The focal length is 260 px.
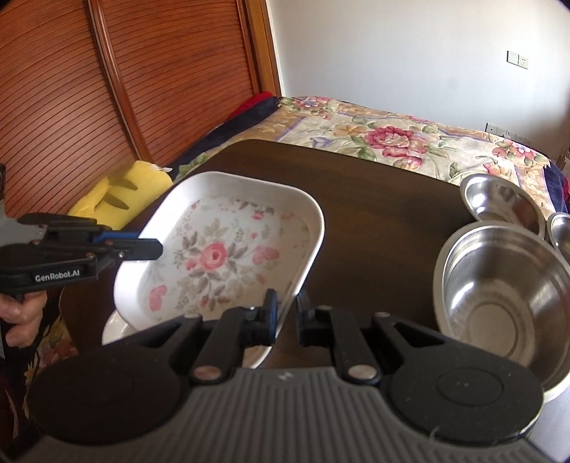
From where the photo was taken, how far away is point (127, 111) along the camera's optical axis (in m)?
0.708

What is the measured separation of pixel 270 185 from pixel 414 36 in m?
1.962

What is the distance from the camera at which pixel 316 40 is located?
1694 mm

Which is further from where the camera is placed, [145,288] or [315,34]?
[315,34]

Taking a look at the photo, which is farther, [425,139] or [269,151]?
[425,139]

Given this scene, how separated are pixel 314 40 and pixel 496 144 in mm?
1597

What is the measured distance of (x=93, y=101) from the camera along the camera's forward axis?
0.607m

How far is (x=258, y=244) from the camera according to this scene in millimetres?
180

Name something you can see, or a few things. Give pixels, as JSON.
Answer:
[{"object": "smallest steel bowl", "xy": [561, 229]}]

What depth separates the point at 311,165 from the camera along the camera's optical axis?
1.348 feet

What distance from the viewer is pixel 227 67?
1.008m

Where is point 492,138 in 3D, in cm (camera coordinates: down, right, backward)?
(-45.0, 97.0, -90.3)

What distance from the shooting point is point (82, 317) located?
0.256 meters

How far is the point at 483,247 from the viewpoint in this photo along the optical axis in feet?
0.659

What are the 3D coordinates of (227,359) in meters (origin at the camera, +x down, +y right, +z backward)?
(0.033, -0.016, -0.063)

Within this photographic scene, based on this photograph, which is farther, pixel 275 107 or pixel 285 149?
pixel 275 107

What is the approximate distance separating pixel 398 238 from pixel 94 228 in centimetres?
31.2

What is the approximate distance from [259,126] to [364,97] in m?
1.262
